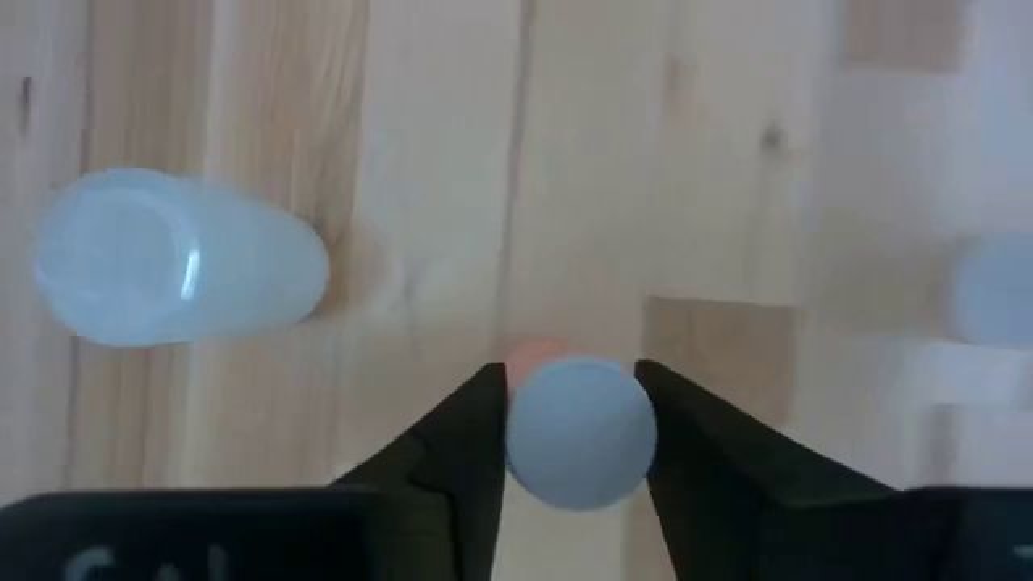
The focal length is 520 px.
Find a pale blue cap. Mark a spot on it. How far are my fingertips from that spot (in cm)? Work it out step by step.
Where the fingertips would meet: pixel (569, 387), depth ~ 11.0 cm
Pale blue cap: pixel (581, 434), depth ~ 8.7 cm
Ahead = object depth - fingertip depth = 8.7 - 11.0 = -2.3 cm
Right of the fingertips ~ 0.0 cm
Down from the fingertips ~ 0.4 cm
Total distance = sqrt(ahead**2 + right**2 + down**2) = sqrt((-2.3)**2 + 0.0**2 + 0.4**2) = 2.3 cm
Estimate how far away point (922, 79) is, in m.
0.156
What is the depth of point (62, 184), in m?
0.148
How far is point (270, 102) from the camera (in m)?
0.150
